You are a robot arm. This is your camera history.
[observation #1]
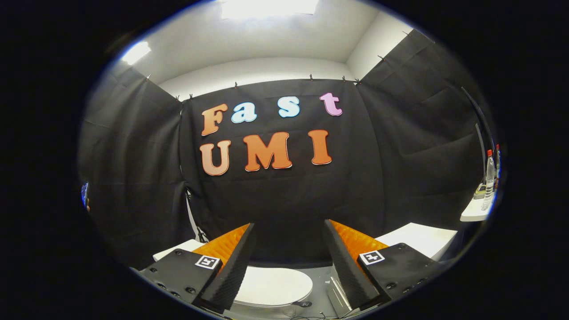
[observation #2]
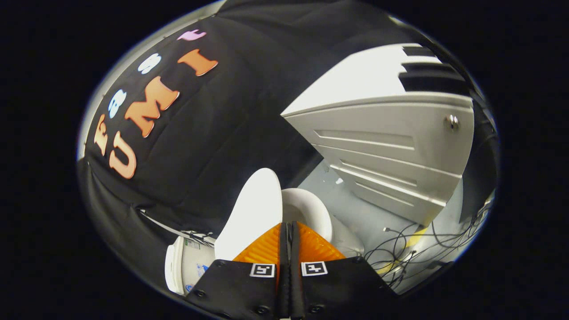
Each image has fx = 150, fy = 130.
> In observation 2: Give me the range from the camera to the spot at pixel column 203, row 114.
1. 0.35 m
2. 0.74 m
2. 0.74 m
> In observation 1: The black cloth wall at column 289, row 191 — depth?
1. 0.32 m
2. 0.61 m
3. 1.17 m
3. 1.17 m
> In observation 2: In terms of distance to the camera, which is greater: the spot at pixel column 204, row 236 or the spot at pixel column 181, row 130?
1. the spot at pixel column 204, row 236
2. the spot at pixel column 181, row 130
1. the spot at pixel column 204, row 236
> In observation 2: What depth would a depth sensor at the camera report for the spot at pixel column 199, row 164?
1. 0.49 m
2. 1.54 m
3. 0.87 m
3. 0.87 m
